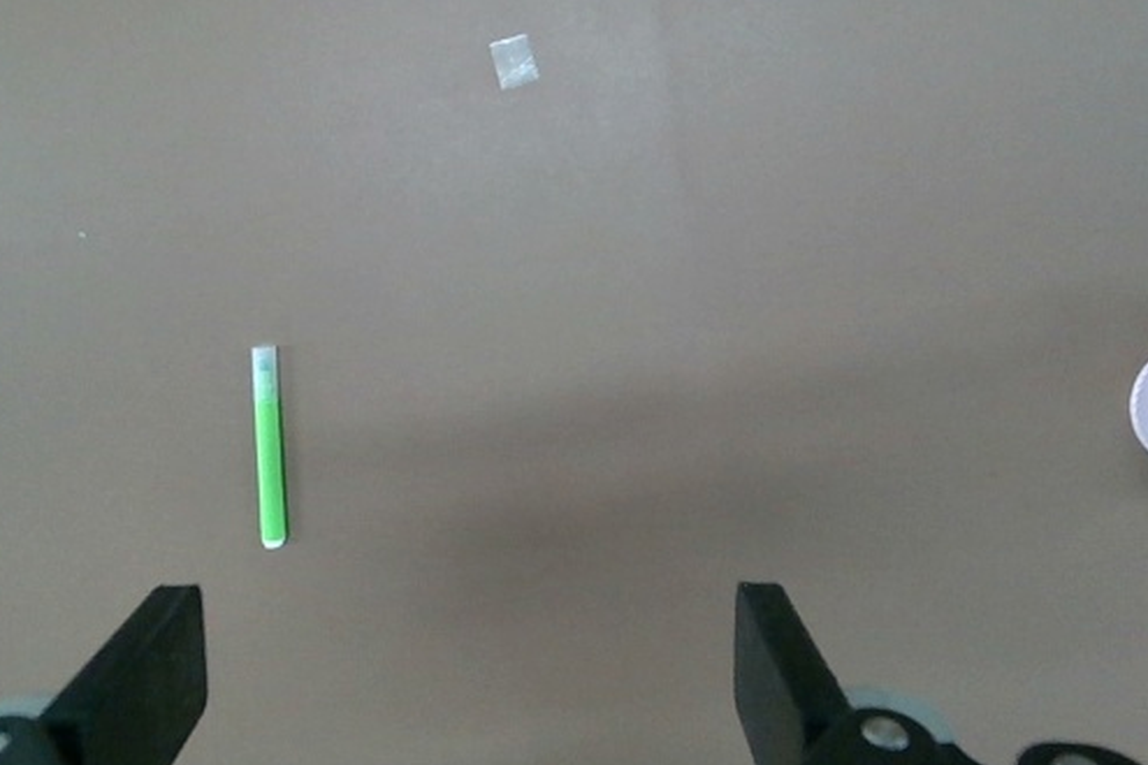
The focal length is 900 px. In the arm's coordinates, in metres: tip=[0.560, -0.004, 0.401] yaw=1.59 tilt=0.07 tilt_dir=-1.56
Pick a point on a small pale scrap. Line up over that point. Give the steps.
Small pale scrap: at (513, 61)
Where the gripper would land: (558, 304)
Error right in the picture ≈ -0.025 m
Error up in the picture ≈ 0.154 m
Picture right, in the arm's axes = (cos(yaw), sin(yaw)) = (cos(1.59), sin(1.59)) = (-0.019, 1.000)
Picture up, in the arm's axes = (-sin(yaw), cos(yaw)) = (-1.000, -0.019)
Move = error right × picture right + error up × picture up = -0.025 × (-0.019, 1.000) + 0.154 × (-1.000, -0.019) = (-0.154, -0.028) m
Target = tip + move = (0.560, -0.004) + (-0.154, -0.028) = (0.406, -0.032) m
Distance to move = √((-0.154)² + (-0.028)²) = 0.157 m
Lined up before moving (within 0.02 m)? 0.157 ≥ 0.02, so no
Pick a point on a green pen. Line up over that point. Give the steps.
Green pen: at (267, 355)
Where the gripper would land: (558, 304)
Error right in the picture ≈ -0.190 m
Error up in the picture ≈ -0.030 m
Picture right, in the arm's axes = (cos(yaw), sin(yaw)) = (cos(1.59), sin(1.59)) = (-0.019, 1.000)
Picture up, in the arm's axes = (-sin(yaw), cos(yaw)) = (-1.000, -0.019)
Move = error right × picture right + error up × picture up = -0.190 × (-0.019, 1.000) + (-0.030) × (-1.000, -0.019) = (0.034, -0.189) m
Target = tip + move = (0.560, -0.004) + (0.034, -0.189) = (0.594, -0.193) m
Distance to move = √(0.034² + (-0.189)²) = 0.192 m
Lined up before moving (within 0.02 m)? 0.192 ≥ 0.02, so no
